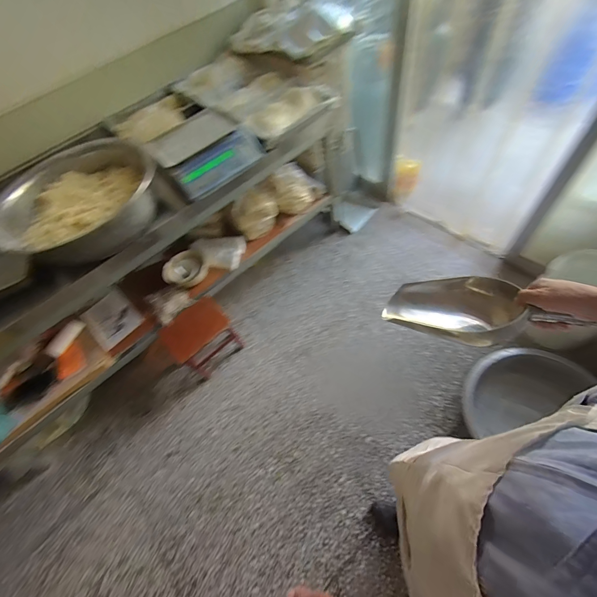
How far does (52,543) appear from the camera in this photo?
1.32 m

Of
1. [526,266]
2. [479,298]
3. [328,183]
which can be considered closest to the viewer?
[479,298]

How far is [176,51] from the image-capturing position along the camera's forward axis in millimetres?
1395

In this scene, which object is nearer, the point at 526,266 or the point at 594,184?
the point at 594,184

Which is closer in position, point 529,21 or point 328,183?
point 529,21

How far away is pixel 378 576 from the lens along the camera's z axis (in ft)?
3.49

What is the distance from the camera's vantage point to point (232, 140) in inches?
43.92

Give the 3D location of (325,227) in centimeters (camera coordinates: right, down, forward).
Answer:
(18.1, -48.3, 202.7)

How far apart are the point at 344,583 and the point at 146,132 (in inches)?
77.53

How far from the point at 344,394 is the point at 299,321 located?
476 mm

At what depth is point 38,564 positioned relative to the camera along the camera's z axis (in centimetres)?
128.9

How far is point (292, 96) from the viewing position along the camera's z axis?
1.25 m

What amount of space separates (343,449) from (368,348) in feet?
1.63

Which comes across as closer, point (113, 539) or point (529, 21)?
point (529, 21)

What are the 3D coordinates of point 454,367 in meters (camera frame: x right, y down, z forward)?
(0.720, 0.317, 1.376)

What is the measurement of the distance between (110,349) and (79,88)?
118.2 centimetres

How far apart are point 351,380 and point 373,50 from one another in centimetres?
174.4

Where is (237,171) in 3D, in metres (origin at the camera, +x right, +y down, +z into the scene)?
(-0.230, -0.478, 1.119)

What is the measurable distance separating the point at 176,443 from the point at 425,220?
193.1cm

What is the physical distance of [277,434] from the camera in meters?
1.40

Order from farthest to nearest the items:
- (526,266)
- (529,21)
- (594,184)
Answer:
(526,266), (594,184), (529,21)

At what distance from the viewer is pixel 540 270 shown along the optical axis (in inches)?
62.12

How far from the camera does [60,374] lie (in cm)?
134.9
